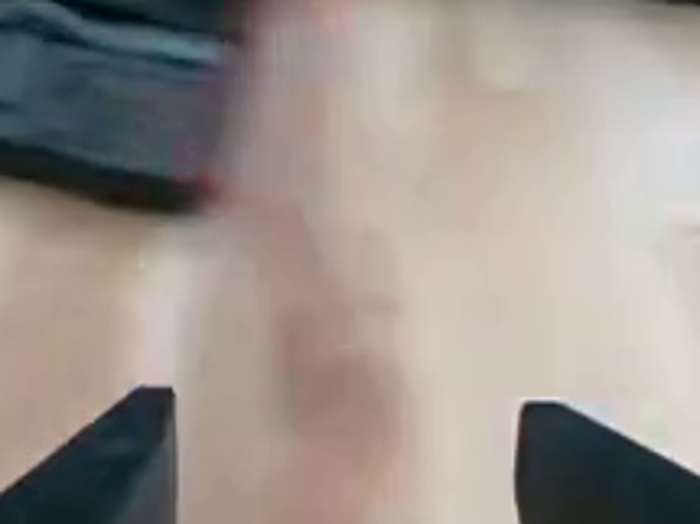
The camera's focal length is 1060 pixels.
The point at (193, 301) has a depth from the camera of 33 cm.
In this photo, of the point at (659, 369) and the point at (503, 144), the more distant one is the point at (503, 144).
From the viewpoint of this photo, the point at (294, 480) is 29 cm away.
